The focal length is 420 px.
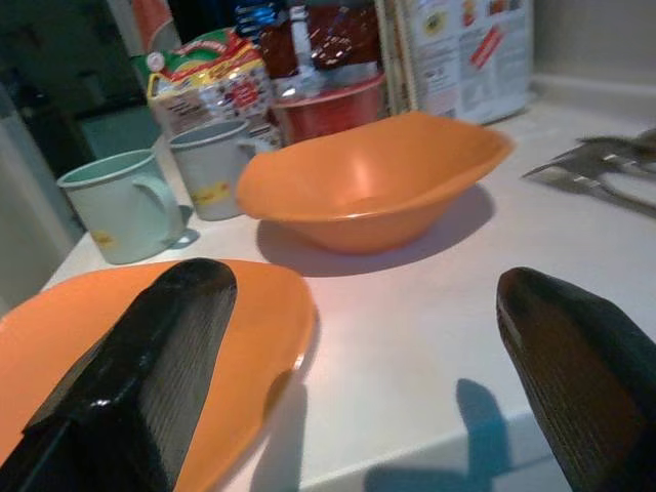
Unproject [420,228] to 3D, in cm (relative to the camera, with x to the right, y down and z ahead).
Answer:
(5.6, -1.0, 26.7)

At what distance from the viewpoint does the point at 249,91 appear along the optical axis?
1.616 feet

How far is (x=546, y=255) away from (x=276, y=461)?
0.189 meters

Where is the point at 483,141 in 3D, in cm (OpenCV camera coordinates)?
(10.5, -7.2, 29.3)

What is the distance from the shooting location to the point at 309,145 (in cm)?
37.1

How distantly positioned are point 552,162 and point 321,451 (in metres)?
0.312

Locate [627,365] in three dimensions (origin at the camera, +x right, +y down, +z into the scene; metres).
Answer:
(0.044, 0.018, 0.062)

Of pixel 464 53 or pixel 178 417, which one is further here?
pixel 464 53

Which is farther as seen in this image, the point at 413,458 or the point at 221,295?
the point at 413,458

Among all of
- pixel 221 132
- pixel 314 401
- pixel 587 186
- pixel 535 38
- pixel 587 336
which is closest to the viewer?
pixel 587 336

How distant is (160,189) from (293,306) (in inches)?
7.04

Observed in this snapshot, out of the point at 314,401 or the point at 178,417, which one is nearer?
the point at 178,417

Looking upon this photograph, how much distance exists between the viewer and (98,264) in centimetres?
36.8

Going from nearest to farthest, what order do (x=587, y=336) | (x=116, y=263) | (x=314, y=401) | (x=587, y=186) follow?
(x=587, y=336) → (x=314, y=401) → (x=587, y=186) → (x=116, y=263)

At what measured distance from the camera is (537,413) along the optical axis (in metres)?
0.085

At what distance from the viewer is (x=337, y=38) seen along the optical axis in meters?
0.488

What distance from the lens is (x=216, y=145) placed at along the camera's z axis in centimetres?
37.5

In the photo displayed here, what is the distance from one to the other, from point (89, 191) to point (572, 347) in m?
0.354

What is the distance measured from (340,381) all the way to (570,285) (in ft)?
0.438

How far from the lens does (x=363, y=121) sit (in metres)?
0.429

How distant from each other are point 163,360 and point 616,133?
439 mm

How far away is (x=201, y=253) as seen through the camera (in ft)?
1.160

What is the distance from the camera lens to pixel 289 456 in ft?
0.551
